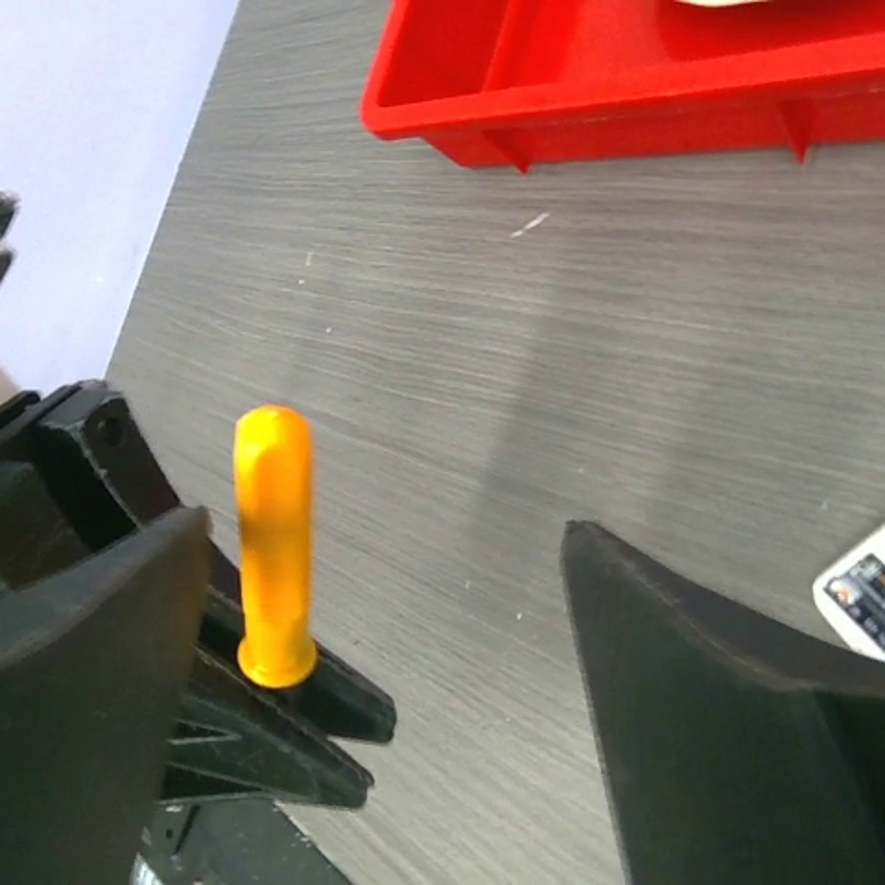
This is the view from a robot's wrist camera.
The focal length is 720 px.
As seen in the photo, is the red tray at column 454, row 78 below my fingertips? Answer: Nope
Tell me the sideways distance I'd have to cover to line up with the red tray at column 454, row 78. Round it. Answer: Right: 3 cm
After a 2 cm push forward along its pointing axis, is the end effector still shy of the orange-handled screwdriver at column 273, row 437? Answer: Nope
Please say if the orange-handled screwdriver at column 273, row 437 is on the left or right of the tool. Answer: Left
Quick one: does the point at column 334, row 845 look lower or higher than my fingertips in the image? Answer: Lower
